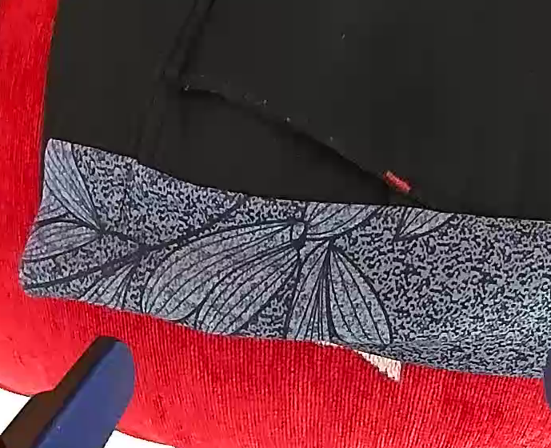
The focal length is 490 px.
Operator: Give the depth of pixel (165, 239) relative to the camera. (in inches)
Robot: Around 5.6 in.
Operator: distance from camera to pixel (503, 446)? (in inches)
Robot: Around 5.8 in.
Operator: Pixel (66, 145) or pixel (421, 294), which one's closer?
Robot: Pixel (421, 294).
